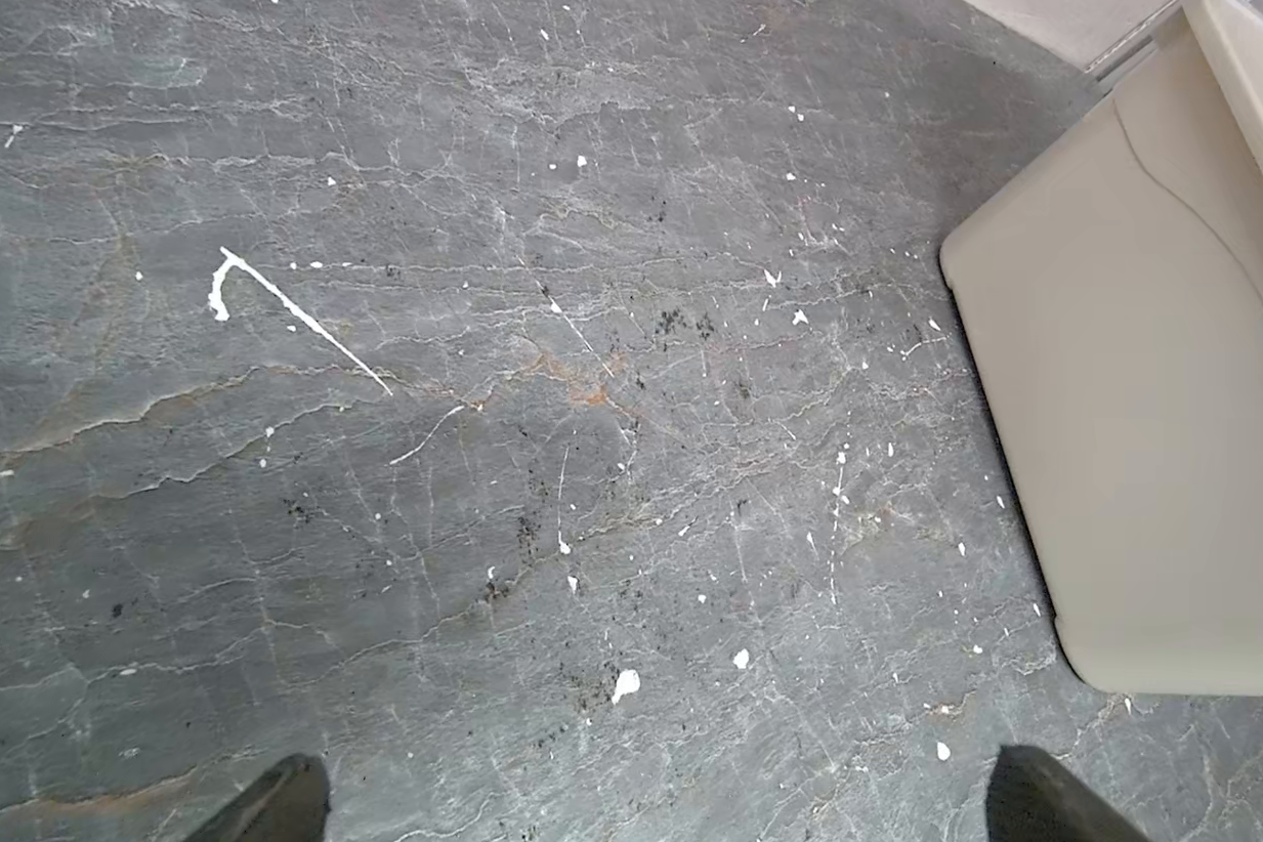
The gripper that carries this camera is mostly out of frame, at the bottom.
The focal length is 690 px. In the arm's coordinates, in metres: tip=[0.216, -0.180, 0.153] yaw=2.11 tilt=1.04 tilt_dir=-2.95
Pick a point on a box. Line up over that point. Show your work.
Box: at (1150, 424)
Going straight down, the gripper lands at: (428, 802)
Error right in the picture ≈ 0.296 m
Error up in the picture ≈ 0.148 m
Picture right, in the arm's axes = (cos(yaw), sin(yaw)) = (cos(2.11), sin(2.11)) = (-0.513, 0.858)
Picture up, in the arm's axes = (-sin(yaw), cos(yaw)) = (-0.858, -0.513)
Move = error right × picture right + error up × picture up = 0.296 × (-0.513, 0.858) + 0.148 × (-0.858, -0.513) = (-0.279, 0.178) m
Target = tip + move = (0.216, -0.180) + (-0.279, 0.178) = (-0.063, -0.002) m
Length of the move = √((-0.279)² + 0.178²) = 0.331 m
Lined up to begin with (within 0.02 m)? 0.331 ≥ 0.02, so no
